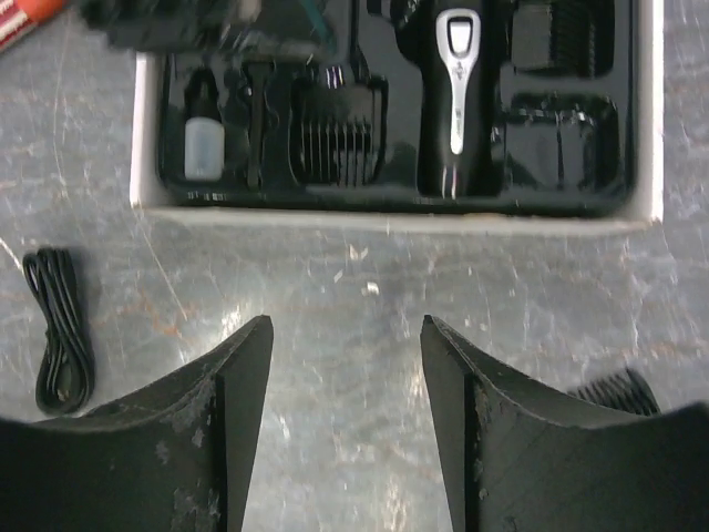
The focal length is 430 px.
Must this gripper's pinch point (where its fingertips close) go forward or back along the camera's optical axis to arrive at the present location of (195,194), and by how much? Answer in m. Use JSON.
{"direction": "forward", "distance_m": 0.080}

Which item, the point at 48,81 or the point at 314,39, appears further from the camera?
the point at 48,81

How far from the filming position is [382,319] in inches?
10.93

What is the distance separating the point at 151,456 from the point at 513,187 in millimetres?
216

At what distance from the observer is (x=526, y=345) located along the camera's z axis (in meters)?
0.274

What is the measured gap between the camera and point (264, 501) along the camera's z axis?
0.898ft

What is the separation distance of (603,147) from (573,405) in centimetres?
20.6

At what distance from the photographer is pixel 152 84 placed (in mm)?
228

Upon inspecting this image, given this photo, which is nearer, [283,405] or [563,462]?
[563,462]

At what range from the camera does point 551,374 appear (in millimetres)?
273

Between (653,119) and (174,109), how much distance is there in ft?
0.827

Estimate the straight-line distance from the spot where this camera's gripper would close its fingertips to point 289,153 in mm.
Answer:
121

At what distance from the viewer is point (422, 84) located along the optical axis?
0.234 metres

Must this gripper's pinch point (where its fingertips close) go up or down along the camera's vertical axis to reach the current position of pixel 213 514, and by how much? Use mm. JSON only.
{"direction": "down", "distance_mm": 29}

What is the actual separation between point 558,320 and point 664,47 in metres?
0.194

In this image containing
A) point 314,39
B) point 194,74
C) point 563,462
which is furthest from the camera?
point 194,74

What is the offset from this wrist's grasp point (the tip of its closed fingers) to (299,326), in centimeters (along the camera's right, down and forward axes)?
(-3.2, 1.7, 13.0)

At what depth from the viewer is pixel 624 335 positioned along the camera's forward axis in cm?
27.3

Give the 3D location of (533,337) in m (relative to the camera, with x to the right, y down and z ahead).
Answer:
(0.115, 0.045, 0.275)

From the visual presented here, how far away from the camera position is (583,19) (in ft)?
0.782

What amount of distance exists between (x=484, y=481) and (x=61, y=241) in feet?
0.999

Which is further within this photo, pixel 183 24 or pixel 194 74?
pixel 194 74

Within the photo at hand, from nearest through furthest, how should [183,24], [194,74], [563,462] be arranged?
[563,462] → [183,24] → [194,74]

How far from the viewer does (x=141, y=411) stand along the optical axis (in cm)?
7.4

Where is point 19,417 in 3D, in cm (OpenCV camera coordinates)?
(-21.8, 9.8, 28.1)

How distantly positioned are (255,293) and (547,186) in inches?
7.28

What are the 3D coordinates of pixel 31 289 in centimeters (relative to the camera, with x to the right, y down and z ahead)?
(-20.5, 1.5, 27.3)
